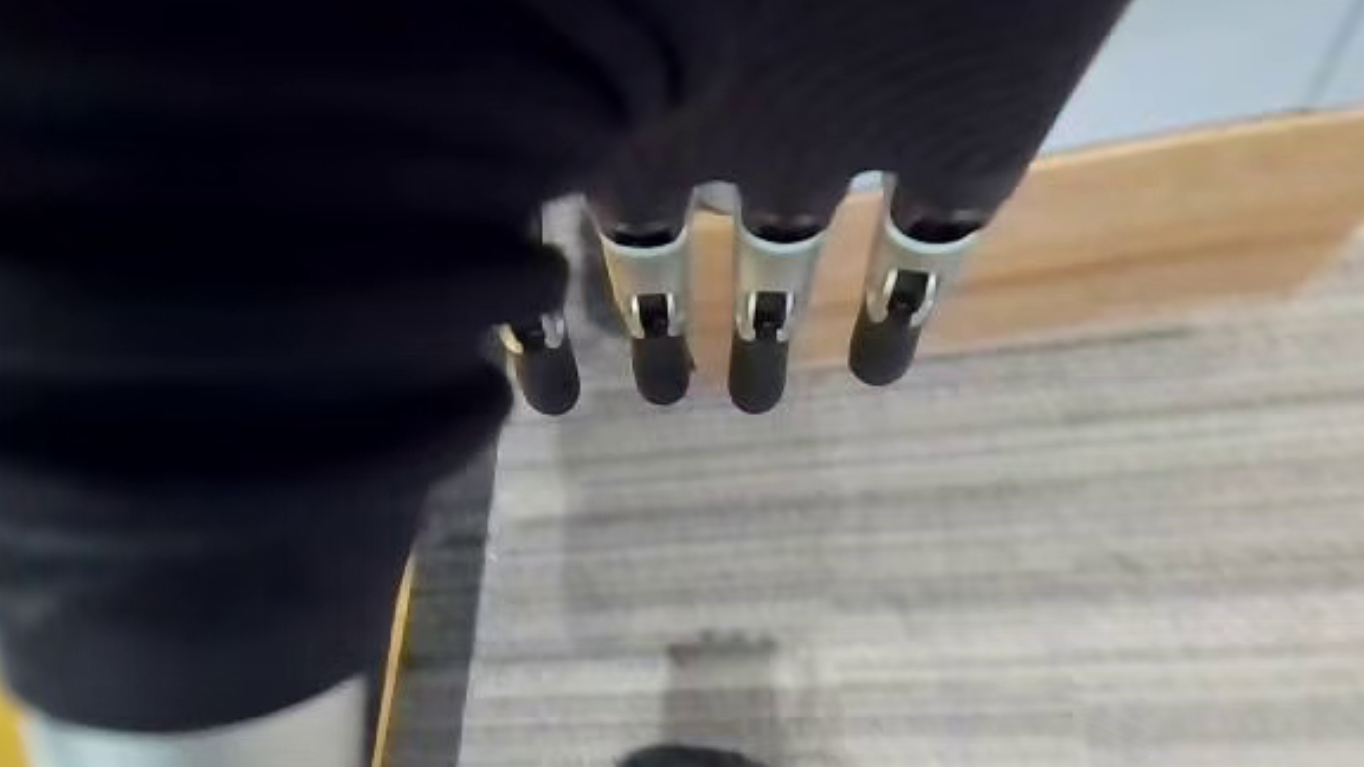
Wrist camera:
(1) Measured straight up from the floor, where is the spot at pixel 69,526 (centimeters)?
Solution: About 54.7 cm
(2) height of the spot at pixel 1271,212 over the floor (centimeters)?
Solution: About 9.8 cm
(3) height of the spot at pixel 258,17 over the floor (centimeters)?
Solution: About 56.0 cm
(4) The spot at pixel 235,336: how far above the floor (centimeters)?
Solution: About 54.9 cm
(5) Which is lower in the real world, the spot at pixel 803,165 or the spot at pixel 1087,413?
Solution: The spot at pixel 1087,413
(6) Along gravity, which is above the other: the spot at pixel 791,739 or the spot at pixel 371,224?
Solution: The spot at pixel 371,224
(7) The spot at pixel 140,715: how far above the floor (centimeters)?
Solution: About 53.3 cm
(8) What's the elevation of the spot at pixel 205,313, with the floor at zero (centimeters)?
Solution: About 55.1 cm
